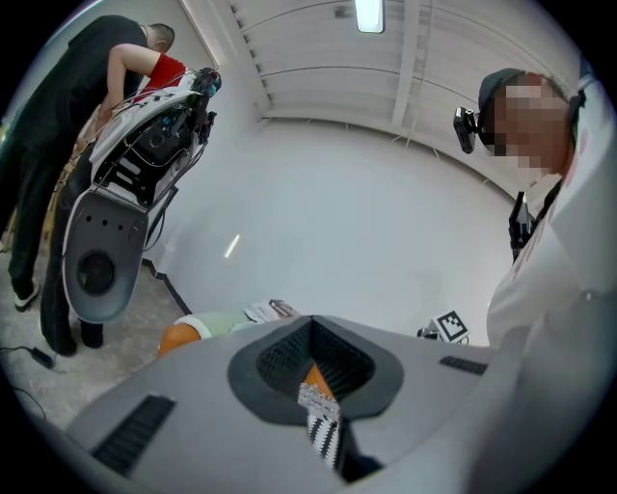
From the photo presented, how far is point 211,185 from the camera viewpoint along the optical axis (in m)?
1.574

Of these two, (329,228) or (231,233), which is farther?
(231,233)

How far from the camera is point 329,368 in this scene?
3.04 inches

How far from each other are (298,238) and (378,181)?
2.881ft

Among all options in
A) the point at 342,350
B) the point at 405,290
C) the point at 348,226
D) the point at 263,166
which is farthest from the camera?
the point at 263,166

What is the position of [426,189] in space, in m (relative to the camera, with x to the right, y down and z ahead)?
(1.064, -0.519, 1.083)

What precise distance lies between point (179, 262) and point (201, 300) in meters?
0.582

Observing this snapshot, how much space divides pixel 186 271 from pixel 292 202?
130.6 cm

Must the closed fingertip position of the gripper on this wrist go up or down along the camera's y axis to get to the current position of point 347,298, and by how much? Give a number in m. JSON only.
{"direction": "down", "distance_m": 0.302}

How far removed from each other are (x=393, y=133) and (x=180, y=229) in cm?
270.9

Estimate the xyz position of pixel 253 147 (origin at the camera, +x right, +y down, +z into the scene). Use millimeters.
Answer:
(-782, -1344, 1681)

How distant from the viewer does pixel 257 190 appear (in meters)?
1.380

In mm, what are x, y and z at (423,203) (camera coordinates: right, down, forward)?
(976, -372, 1049)

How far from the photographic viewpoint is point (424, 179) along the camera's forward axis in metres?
1.116

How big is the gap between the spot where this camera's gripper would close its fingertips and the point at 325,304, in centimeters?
90.7

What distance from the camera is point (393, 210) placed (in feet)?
3.521

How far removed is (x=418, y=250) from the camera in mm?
943

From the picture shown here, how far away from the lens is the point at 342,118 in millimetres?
1356

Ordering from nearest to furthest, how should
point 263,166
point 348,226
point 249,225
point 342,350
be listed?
point 342,350, point 348,226, point 249,225, point 263,166

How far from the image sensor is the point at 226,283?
1.117 m

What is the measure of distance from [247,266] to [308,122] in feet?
6.651

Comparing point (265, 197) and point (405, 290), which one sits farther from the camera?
point (265, 197)

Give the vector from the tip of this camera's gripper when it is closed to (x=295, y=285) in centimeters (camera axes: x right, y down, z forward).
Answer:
(-11.7, 22.8, 91.0)

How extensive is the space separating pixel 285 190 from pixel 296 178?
0.163 metres

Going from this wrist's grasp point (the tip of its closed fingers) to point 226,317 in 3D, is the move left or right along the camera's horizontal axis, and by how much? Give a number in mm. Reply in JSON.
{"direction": "left", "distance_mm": 435}

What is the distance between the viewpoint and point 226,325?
0.581 metres

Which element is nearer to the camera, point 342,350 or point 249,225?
point 342,350
